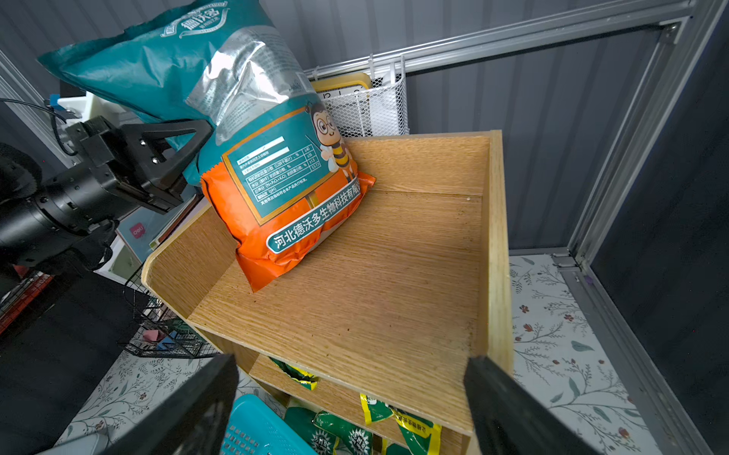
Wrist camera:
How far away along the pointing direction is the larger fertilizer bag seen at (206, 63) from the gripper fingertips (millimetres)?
205 millimetres in the pointing direction.

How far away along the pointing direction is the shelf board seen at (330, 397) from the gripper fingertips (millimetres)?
148 millimetres in the pointing direction.

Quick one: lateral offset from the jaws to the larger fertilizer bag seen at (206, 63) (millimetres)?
Something like 137 millimetres to the left.

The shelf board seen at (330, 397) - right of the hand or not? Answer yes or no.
No

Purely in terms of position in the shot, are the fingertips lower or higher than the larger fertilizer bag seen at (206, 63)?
In the shot, the fingertips appear lower than the larger fertilizer bag seen at (206, 63).

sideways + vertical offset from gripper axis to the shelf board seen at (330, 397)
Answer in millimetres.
It's 34 millimetres to the left and 262 millimetres down.

